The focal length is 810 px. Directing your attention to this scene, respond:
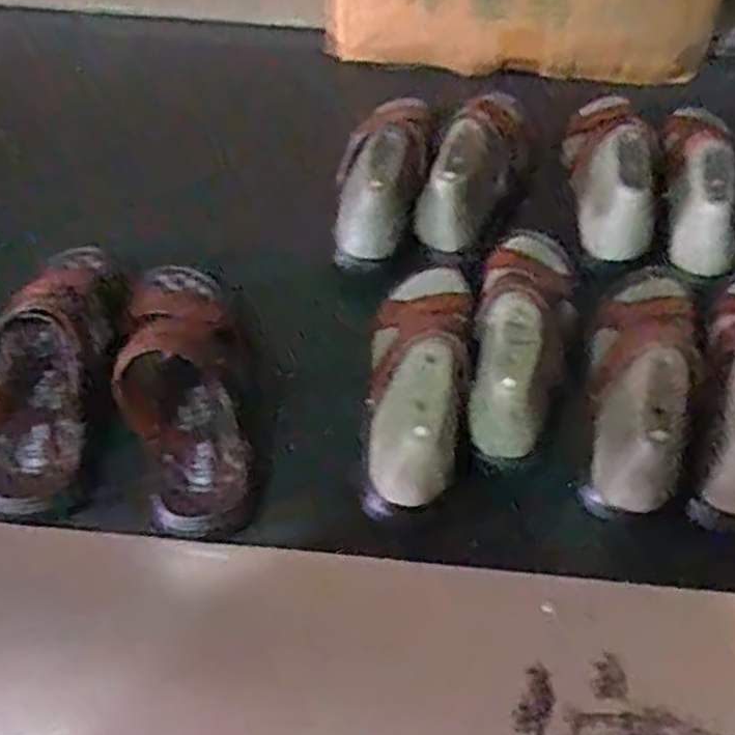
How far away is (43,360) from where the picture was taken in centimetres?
81.4

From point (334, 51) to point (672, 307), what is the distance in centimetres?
66.5

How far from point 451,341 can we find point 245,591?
267 mm

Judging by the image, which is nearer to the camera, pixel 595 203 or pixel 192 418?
pixel 192 418

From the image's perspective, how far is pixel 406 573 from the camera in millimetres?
654

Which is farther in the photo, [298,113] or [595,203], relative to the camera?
[298,113]

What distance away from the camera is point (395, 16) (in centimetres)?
107.6

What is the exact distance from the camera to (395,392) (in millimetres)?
689

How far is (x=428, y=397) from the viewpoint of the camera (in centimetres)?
66.9

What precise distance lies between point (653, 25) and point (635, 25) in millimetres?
23

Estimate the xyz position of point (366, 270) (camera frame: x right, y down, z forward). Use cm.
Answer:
(-0.1, -10.7, 89.1)

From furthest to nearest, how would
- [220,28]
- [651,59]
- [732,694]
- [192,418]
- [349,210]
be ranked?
[220,28] → [651,59] → [349,210] → [192,418] → [732,694]

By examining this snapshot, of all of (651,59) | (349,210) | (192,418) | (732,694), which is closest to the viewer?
(732,694)

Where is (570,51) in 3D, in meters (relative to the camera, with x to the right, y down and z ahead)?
(0.271, -0.421, 1.070)

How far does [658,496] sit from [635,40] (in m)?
0.67

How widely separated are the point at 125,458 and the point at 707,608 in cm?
50.5

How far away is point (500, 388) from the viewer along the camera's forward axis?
0.67 metres

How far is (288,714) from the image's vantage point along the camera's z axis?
613 millimetres

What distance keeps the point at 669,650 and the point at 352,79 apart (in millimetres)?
906

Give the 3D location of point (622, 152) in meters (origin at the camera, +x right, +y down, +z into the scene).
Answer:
(0.274, -0.230, 0.856)

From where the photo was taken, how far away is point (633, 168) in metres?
0.85

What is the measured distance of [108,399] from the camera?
0.73m
